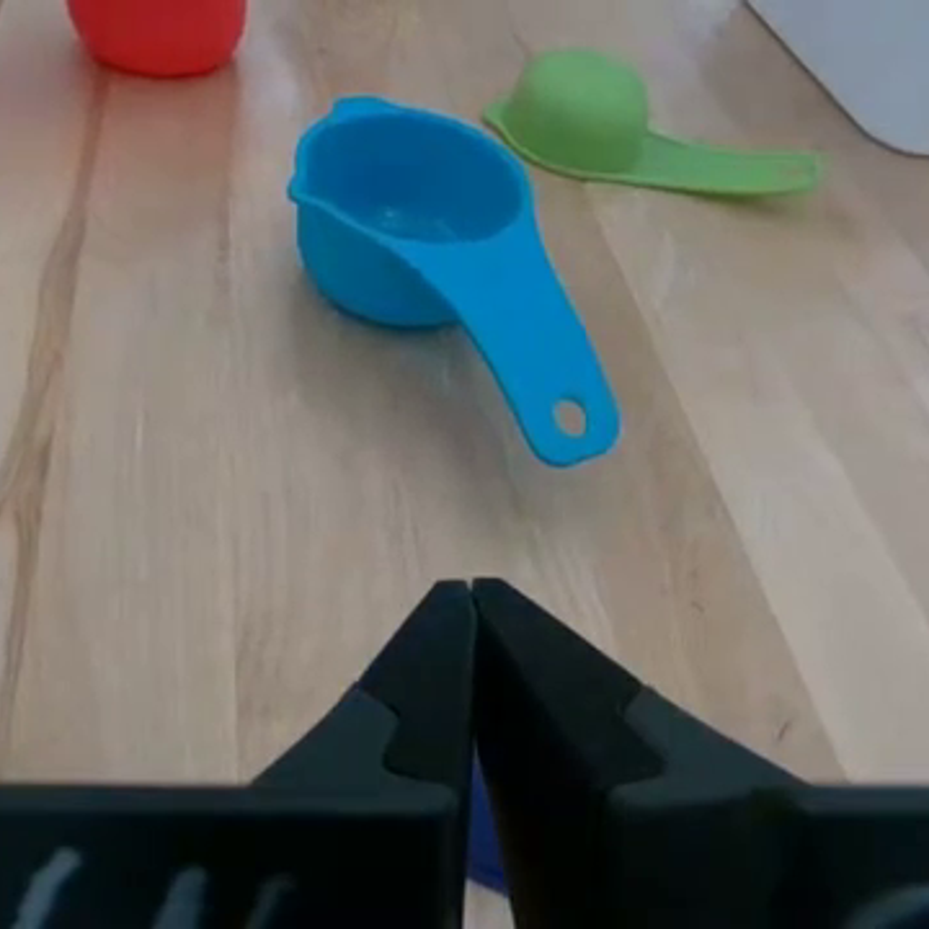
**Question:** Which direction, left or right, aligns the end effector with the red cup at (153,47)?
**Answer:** Left

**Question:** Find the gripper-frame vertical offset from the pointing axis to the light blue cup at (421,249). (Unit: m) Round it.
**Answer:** Up: 0.03 m

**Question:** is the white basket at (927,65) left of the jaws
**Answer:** No

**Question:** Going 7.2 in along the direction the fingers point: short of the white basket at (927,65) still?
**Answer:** Yes

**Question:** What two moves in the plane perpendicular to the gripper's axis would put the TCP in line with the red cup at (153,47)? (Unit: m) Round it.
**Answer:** Left: 0.10 m, up: 0.09 m

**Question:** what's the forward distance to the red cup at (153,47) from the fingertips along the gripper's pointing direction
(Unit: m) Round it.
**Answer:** Roughly 0.25 m

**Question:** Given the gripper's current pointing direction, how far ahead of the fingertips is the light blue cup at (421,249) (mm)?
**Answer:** Roughly 133 mm

